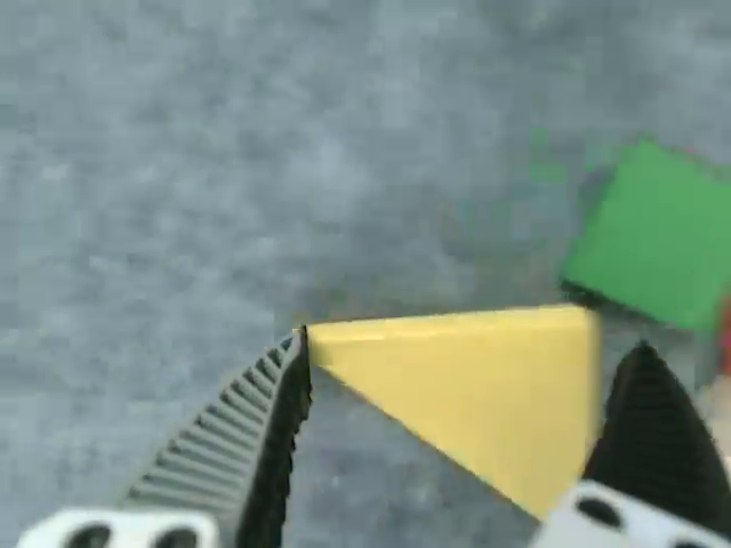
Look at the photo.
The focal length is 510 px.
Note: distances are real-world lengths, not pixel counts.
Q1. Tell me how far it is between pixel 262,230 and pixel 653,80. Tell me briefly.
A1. Just about 95 millimeters.

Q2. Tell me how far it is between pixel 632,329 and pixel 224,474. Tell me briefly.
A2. Just about 105 millimeters.

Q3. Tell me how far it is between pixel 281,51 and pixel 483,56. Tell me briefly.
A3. Just about 43 millimeters.

